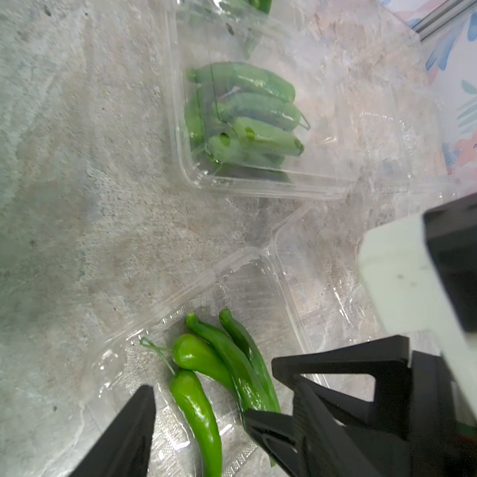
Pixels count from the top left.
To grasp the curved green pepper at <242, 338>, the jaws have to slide right.
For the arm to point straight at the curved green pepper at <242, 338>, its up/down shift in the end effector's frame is 7.0 cm down.
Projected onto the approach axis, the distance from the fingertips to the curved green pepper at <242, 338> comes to 9.4 cm.
